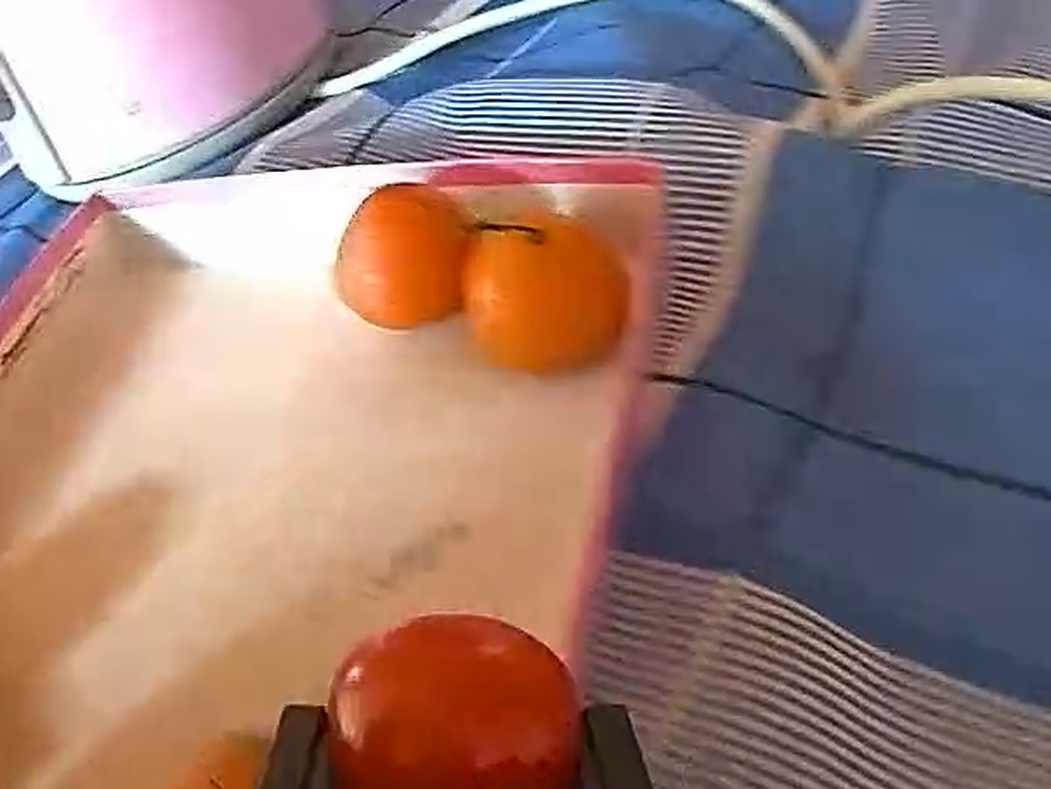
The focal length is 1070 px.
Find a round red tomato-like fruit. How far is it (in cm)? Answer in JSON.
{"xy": [450, 715], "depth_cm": 10.9}
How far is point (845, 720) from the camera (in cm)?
18.9
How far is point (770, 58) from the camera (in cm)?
35.0
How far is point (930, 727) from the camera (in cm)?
18.3
